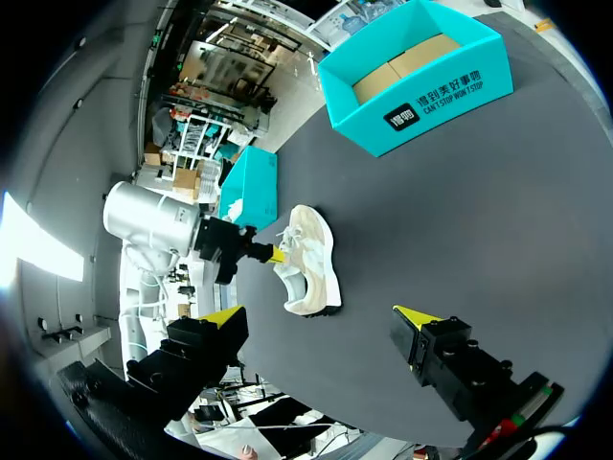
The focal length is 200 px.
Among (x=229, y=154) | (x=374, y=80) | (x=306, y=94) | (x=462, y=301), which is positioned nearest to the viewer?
(x=462, y=301)

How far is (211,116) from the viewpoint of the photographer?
2578mm

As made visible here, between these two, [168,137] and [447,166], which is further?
[168,137]

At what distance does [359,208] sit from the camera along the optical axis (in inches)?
17.37

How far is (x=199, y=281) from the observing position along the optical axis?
192.5 cm

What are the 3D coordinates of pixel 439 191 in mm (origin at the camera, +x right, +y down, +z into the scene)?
(211, -80, 306)

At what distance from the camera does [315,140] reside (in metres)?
0.60

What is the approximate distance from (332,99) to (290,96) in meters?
3.08

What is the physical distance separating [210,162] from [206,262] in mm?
1786

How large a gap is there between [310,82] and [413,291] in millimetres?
3043

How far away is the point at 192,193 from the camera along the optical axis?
2.51m

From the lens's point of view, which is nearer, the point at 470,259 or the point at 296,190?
the point at 470,259

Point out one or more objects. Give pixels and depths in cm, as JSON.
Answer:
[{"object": "shoe", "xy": [311, 260], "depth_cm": 44.3}]

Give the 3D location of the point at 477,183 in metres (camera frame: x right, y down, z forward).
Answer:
(0.261, -0.087, 0.250)

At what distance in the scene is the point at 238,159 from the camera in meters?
0.77

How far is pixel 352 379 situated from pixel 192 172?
3.16 meters

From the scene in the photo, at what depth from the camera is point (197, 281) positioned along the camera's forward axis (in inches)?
75.53

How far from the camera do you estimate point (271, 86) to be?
11.511 ft
